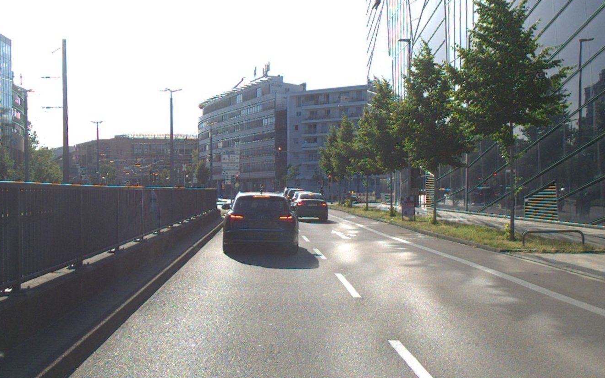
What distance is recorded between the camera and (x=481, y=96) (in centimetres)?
2201

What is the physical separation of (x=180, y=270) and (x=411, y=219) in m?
20.9

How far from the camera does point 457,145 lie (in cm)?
3060

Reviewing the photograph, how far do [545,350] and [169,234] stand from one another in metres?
11.0

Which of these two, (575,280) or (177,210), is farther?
(177,210)

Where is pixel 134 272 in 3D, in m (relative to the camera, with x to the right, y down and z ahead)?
(-2.53, 1.19, 11.03)

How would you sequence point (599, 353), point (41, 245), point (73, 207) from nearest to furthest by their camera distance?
point (599, 353) → point (41, 245) → point (73, 207)

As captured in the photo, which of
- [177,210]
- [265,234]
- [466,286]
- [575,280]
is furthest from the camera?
[177,210]

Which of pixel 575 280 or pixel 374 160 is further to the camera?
pixel 374 160

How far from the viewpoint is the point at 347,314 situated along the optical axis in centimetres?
875

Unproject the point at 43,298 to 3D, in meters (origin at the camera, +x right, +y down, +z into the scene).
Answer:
(-2.50, 1.01, 7.04)

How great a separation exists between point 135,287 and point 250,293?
160cm

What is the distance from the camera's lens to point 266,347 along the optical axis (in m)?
6.80

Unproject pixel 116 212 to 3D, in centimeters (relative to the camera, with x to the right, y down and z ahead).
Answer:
(-294, 35, 1163)

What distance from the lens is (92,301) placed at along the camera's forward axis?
831 cm

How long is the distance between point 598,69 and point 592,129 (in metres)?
2.00

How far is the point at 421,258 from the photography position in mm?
15405

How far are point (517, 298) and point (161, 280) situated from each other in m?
5.15

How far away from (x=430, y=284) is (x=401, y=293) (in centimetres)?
106

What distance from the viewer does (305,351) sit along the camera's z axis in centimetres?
678

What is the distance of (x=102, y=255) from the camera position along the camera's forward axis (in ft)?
32.2

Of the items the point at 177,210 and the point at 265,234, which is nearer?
the point at 265,234

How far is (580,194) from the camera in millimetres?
27884
